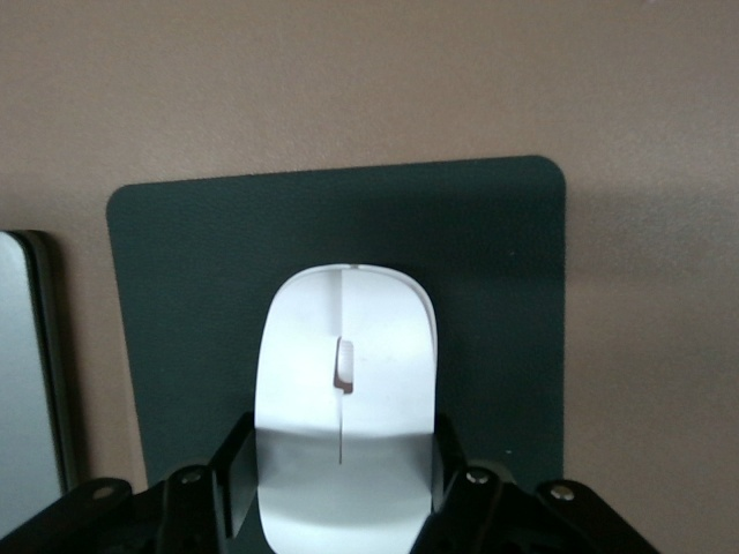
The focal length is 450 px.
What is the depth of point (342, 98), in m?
0.151
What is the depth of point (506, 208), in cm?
15.3
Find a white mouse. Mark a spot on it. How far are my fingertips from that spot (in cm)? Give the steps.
Where the fingertips would meet: at (345, 451), depth ≈ 16.4 cm
White mouse: at (348, 354), depth ≈ 13.3 cm
Forward = object depth - fingertip depth = 13.3 - 16.4 = -3.1 cm
Right of the fingertips ≈ 0.3 cm
Down from the fingertips ≈ -4.1 cm
Straight-line distance = √(forward² + right² + down²) = √((-3.1)² + 0.3² + (-4.1)²) = 5.1 cm
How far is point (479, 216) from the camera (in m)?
0.154
